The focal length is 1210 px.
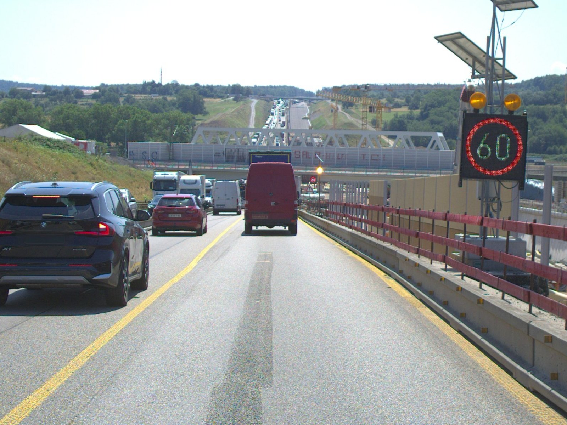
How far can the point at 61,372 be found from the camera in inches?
396

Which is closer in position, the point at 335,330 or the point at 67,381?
the point at 67,381

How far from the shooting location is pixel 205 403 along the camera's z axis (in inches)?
342

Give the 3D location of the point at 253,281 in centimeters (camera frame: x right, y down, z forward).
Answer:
(-51, 115, 2039)

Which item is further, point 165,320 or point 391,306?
point 391,306

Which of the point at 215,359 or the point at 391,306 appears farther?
the point at 391,306

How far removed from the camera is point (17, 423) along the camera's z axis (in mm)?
7851

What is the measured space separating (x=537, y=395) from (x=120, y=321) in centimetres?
615

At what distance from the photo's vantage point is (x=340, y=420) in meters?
8.09

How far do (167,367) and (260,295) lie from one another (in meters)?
7.29

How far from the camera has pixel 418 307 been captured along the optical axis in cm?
1610

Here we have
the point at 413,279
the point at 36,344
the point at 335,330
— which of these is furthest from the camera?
the point at 413,279

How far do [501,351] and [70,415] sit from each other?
443 cm

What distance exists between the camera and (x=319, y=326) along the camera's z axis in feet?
45.0

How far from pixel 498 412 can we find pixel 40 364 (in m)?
4.13

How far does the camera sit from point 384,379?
9908 mm

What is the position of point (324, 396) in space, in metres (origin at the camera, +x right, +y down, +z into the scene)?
(0.30, 1.35, 8.95)

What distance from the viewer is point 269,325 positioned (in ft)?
45.1

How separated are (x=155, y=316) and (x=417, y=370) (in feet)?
16.1

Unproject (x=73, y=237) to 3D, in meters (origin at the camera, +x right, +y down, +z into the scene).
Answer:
(-2.52, 0.30, 14.53)

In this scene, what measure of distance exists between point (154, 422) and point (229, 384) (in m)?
1.61

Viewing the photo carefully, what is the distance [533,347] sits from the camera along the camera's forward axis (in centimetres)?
997

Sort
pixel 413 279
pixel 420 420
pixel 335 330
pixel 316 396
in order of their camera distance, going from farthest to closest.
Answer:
pixel 413 279, pixel 335 330, pixel 316 396, pixel 420 420
